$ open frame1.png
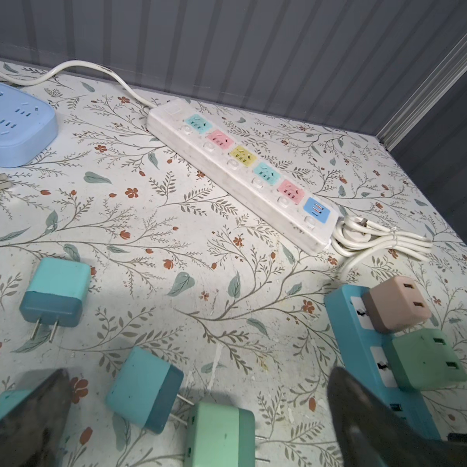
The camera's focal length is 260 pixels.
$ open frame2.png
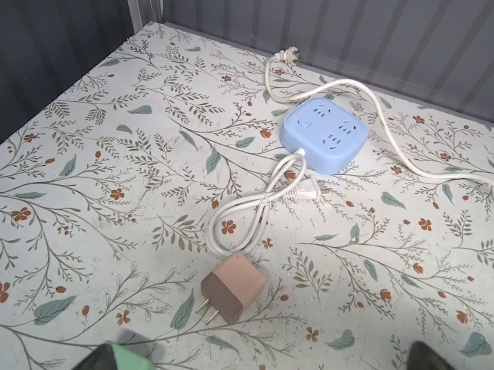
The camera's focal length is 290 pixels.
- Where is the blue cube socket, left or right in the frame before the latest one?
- left
